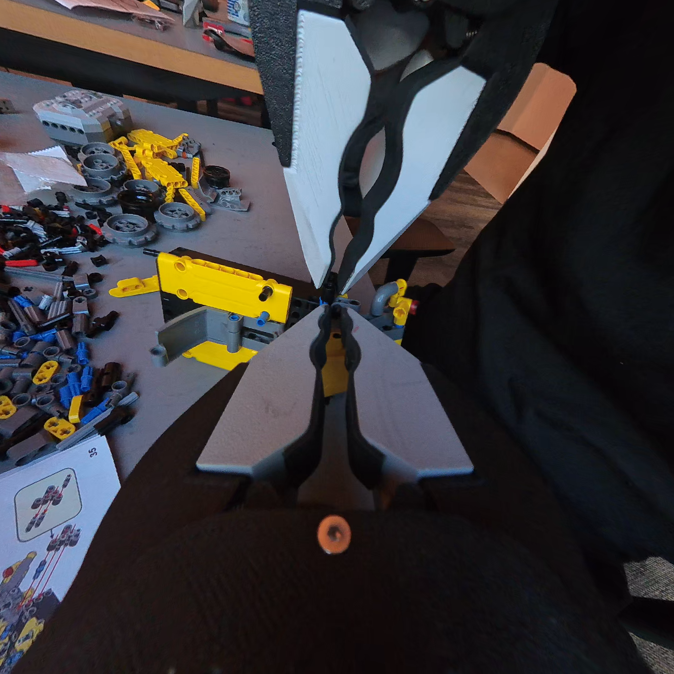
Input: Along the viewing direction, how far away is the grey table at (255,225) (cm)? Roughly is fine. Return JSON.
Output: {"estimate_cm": 32}
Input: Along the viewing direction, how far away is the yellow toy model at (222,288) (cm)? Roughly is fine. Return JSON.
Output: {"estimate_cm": 15}
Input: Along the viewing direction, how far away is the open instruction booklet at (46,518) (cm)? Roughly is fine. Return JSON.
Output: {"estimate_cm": 12}
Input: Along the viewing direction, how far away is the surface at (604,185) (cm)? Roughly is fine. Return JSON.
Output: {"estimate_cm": 18}
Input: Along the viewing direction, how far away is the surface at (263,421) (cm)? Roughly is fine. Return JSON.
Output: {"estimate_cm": 8}
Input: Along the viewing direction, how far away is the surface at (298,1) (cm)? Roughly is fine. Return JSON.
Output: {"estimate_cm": 8}
